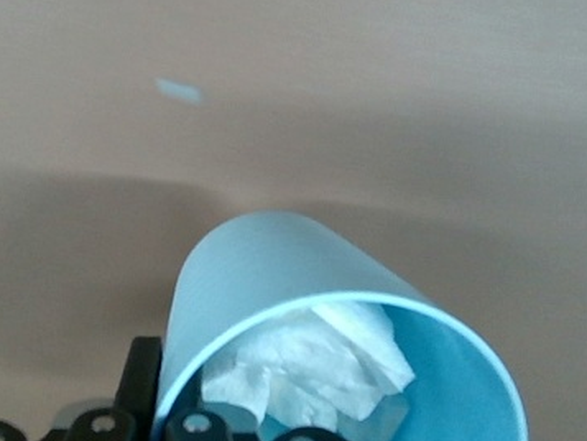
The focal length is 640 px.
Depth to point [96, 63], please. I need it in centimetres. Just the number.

21.5

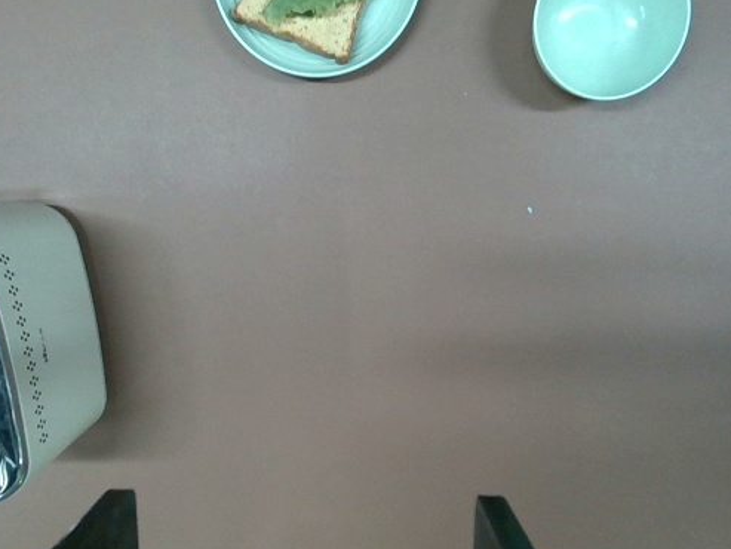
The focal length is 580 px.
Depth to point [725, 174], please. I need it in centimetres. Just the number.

59.3

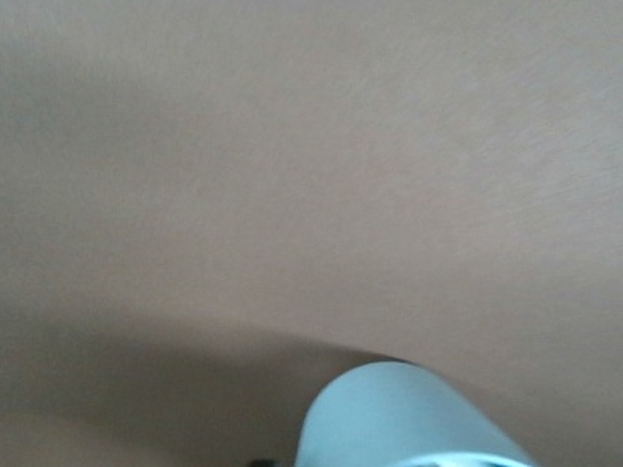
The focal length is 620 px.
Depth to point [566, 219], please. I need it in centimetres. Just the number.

19.9

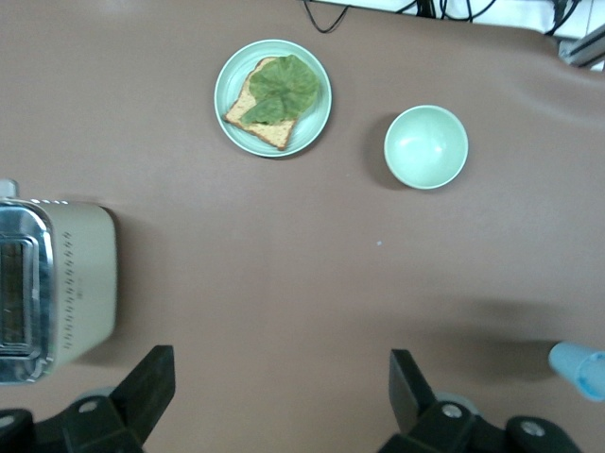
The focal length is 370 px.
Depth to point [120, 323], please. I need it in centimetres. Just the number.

66.1

